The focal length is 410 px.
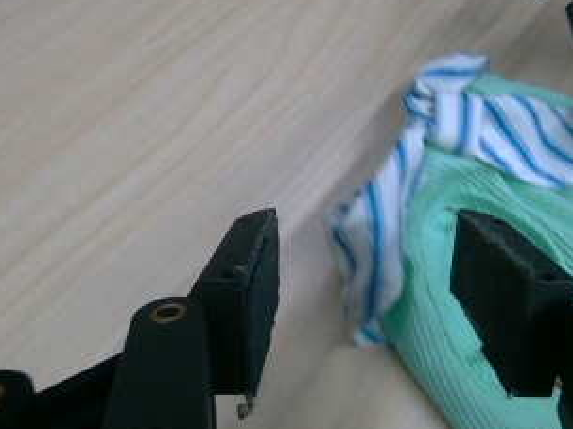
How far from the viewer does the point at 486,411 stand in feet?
0.453

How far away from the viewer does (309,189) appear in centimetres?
18.8

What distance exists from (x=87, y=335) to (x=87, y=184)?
69mm

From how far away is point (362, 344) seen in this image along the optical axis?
156 millimetres

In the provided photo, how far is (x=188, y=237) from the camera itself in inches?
7.12

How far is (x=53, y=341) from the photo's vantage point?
0.540 feet

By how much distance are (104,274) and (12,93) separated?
0.117 metres

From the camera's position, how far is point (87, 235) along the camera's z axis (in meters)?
0.184

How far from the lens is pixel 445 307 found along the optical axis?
0.150 metres

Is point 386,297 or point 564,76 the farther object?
point 564,76

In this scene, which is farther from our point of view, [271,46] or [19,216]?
[271,46]

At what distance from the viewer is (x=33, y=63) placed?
0.760 ft

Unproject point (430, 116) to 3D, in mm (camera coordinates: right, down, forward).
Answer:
(64, -44, 177)

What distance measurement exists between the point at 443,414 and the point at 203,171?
143 millimetres

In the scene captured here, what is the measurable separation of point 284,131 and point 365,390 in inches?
4.84

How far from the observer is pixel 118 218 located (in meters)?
0.187

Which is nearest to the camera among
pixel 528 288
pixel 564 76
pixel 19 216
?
pixel 528 288

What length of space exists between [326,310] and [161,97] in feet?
0.450

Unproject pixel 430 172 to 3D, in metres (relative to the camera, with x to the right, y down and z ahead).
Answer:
(0.064, -0.018, 0.175)

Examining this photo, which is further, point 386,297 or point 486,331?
point 386,297

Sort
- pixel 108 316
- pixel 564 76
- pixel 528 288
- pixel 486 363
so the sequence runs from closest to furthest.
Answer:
pixel 528 288 < pixel 486 363 < pixel 108 316 < pixel 564 76

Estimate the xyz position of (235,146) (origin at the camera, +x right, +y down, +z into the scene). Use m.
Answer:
(-0.024, -0.033, 0.201)

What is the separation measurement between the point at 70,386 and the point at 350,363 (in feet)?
0.358
